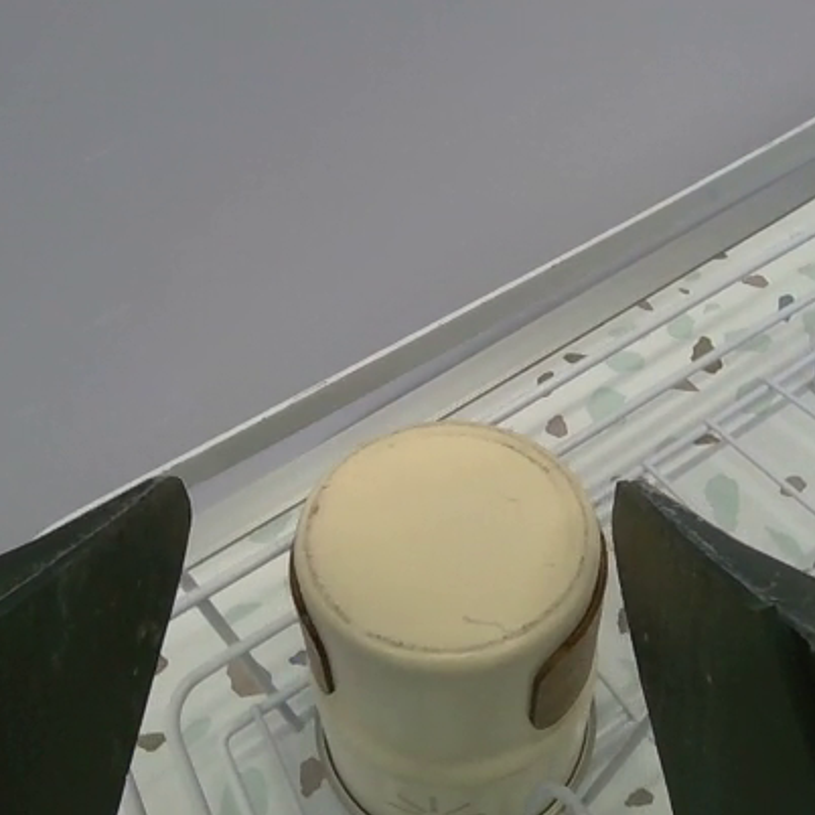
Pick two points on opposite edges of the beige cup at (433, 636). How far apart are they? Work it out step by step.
Actual span ≈ 5.9 cm
Edges: (303, 636), (597, 636)
Span in pixels = 597 − 303 = 294 px
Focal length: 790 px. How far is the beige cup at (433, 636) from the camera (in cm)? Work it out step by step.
Distance from the camera = focal length × actual span ÷ span in pixels = 790 × 5.9 ÷ 294 = 15.9 cm
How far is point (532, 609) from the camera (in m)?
0.150
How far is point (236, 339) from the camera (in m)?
0.294
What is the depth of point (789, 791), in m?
0.078
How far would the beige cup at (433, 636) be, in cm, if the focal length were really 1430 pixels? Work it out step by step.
Distance from the camera = focal length × actual span ÷ span in pixels = 1430 × 5.9 ÷ 294 = 28.7 cm
